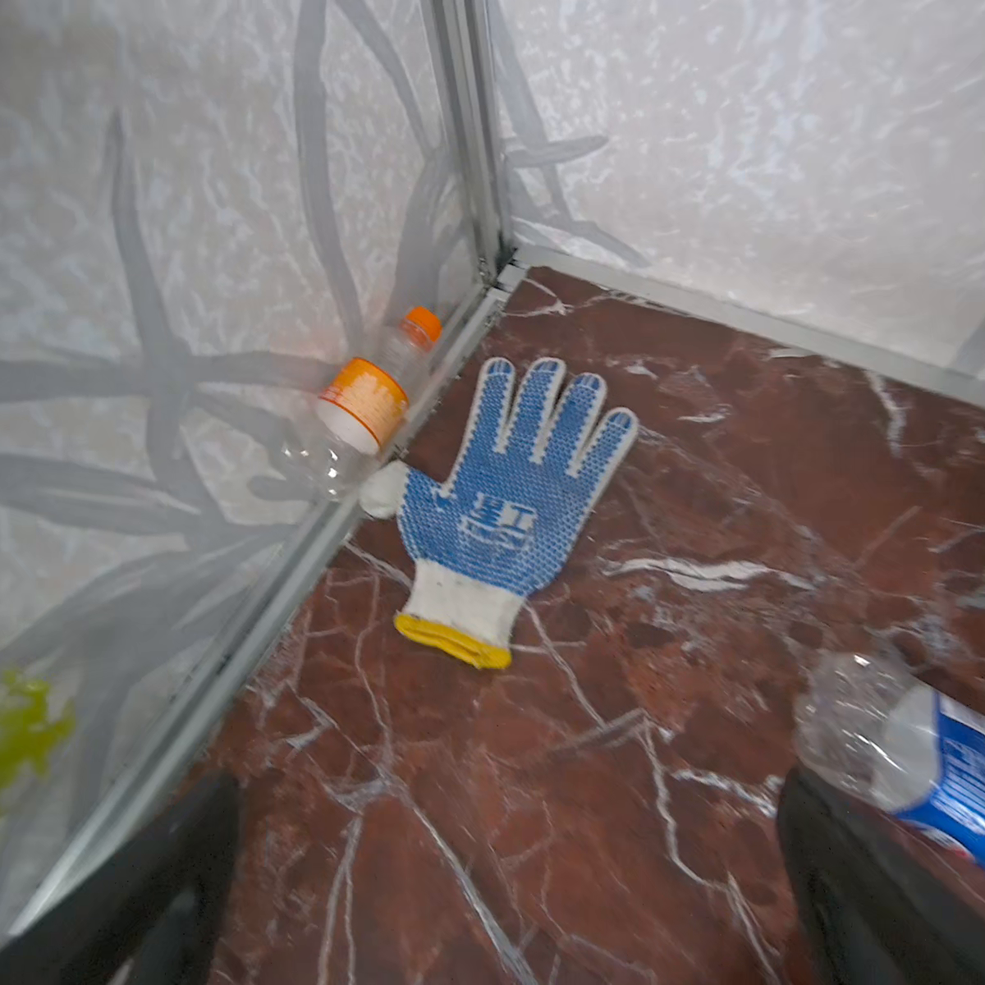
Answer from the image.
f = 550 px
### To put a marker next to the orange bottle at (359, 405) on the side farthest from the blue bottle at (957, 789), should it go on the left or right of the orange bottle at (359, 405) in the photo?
left

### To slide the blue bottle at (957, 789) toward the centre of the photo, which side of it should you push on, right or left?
right

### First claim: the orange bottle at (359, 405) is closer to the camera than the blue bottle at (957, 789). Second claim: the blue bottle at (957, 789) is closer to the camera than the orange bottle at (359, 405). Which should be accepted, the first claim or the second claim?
the second claim

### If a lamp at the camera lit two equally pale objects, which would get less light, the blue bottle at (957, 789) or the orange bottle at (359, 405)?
the orange bottle

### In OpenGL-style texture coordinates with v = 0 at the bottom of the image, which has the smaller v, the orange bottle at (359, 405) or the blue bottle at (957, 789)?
the blue bottle

